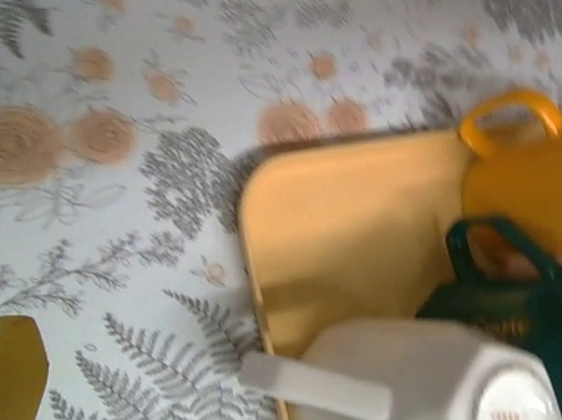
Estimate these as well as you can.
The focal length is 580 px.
To slide the white mug at (431,401) to the horizontal centre of the photo, which way should it move, left or right?
A: right
B: left
B
Turning the picture 90 degrees anticlockwise into portrait, which half would hold the white mug at (431,401), the top or bottom?
A: bottom
B: top
B
